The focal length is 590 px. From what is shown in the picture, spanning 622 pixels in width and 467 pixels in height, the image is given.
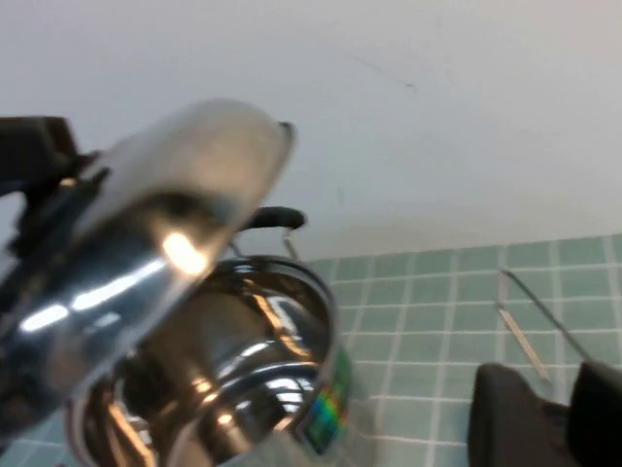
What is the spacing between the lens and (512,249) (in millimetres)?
623

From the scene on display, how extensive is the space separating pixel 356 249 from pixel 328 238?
0.036m

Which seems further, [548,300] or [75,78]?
[75,78]

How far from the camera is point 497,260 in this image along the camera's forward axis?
619 mm

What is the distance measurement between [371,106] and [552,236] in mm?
233

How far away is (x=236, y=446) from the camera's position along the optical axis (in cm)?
53.9

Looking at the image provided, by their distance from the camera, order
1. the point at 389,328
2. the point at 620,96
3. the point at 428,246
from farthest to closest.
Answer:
1. the point at 428,246
2. the point at 389,328
3. the point at 620,96

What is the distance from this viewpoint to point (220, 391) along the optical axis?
1.889 ft

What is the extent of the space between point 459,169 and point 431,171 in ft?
0.094

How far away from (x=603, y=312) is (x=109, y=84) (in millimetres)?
541

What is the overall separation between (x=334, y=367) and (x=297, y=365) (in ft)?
0.550

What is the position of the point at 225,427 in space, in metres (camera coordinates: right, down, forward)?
(-0.078, 0.170, 0.555)

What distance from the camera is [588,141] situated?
1.775 ft

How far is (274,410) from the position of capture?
0.553 m

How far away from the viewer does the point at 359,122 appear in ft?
1.967

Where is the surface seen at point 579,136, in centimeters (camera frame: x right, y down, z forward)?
(24.7, -10.0, 54.1)

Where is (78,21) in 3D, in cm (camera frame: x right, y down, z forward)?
(-23.1, -22.5, 59.7)

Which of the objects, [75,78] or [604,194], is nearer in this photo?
[604,194]

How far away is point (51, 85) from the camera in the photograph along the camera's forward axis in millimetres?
666

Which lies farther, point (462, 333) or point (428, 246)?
point (428, 246)

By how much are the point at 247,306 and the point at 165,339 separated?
8.2cm

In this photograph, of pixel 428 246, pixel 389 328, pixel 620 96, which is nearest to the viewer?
pixel 620 96

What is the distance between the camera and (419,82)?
0.553 metres
